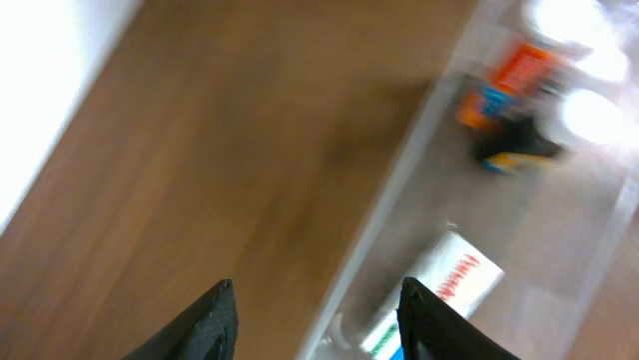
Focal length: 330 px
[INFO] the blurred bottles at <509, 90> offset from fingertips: 138 mm to the right, 28 mm up and 169 mm forward
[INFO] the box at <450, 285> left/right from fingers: 106 mm to the right
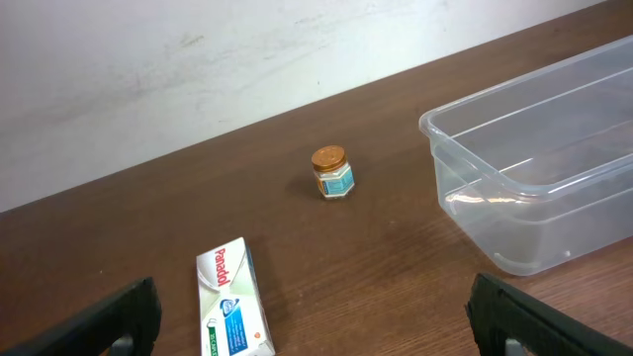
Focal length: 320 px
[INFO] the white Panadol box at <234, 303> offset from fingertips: 68 mm to the left, 137 mm down and 122 mm forward
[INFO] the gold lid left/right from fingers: 13 mm to the right
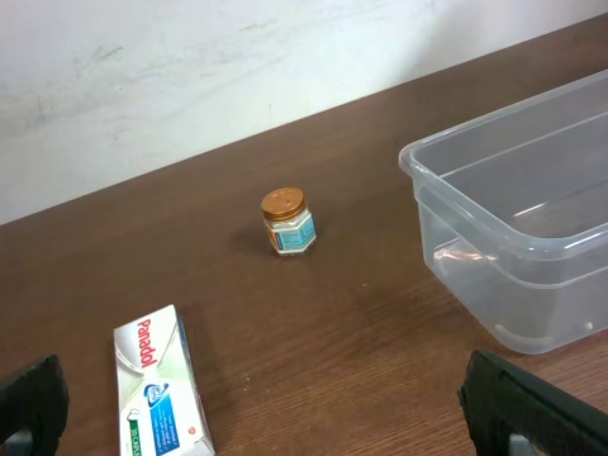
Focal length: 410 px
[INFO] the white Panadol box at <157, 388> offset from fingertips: 72 mm to the left, 138 mm down and 123 mm forward
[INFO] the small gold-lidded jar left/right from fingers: 16 mm to the right
